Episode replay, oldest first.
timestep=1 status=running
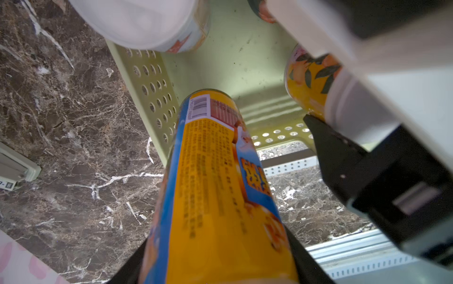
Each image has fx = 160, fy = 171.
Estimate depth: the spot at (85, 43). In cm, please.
~18.7 centimetres
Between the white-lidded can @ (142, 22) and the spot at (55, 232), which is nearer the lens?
the white-lidded can @ (142, 22)
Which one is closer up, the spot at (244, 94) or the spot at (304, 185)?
the spot at (244, 94)
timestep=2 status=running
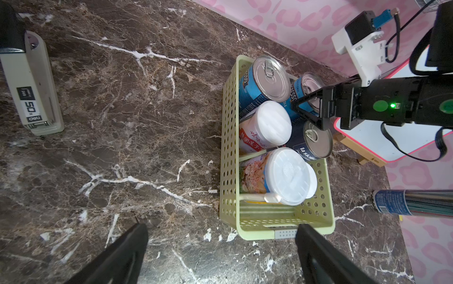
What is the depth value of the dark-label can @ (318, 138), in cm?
~28.6 centimetres
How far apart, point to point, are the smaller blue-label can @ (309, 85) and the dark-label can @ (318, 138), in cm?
~10.5 centimetres
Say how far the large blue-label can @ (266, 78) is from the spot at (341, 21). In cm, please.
~42.1 centimetres
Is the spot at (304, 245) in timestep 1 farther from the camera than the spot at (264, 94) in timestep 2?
yes
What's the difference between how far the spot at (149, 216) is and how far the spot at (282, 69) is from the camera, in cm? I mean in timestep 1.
~10.0 centimetres
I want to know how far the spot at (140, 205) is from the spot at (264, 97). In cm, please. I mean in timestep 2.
~25.2 centimetres
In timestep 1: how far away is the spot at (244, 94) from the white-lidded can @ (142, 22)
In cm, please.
~14.6 centimetres
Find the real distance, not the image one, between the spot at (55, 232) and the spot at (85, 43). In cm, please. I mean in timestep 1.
~34.7 centimetres
